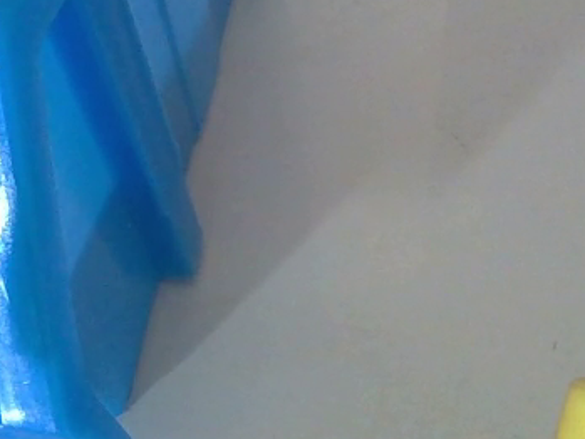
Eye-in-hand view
Q1. In this picture, how far from the camera is pixel (190,287)? A rough figure will do.
A1. roughly 0.19 metres

Q2. Seen from the camera, which is farther off, pixel (31,72) or pixel (207,222)?
A2. pixel (207,222)

Q3. How far is pixel (562,357) from where the picture was taken? A rough figure will do.
A3. roughly 0.17 metres

Q4. Give me the range from the camera to pixel (441,151). A rough figure will do.
A4. roughly 0.21 metres

Q5. Depth to pixel (552,134), please. A rough figure will do.
A5. roughly 0.21 metres

Q6. what is distance of pixel (502,248) to the camera
A rough figure will do.
A6. roughly 0.18 metres

Q7. From pixel (502,248), how far is pixel (562,357)? A rough figure will do.
A7. roughly 0.03 metres

